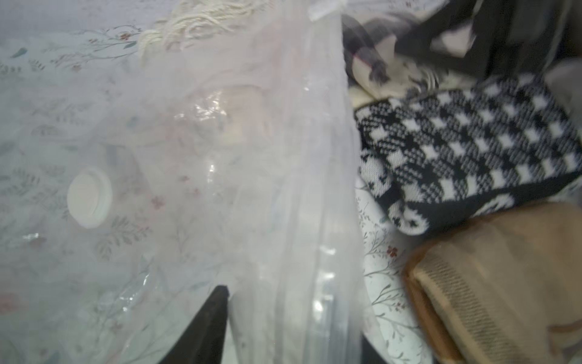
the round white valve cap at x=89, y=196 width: 5.4 centimetres
